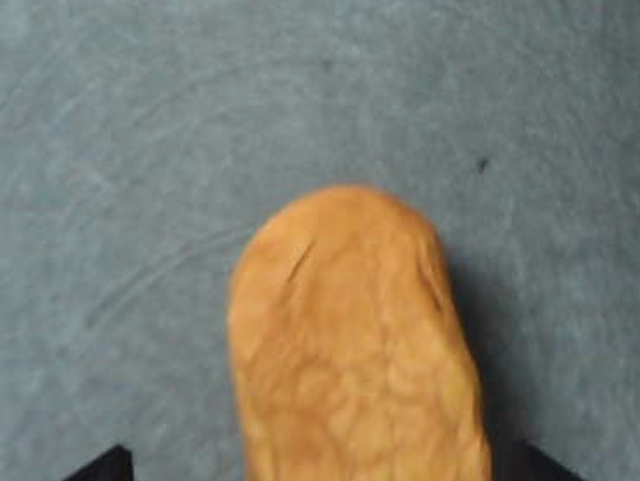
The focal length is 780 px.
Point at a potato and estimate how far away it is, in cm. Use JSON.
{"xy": [352, 364], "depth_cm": 14.5}
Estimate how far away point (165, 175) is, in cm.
20.5
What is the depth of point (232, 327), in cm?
15.2
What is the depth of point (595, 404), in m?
0.184
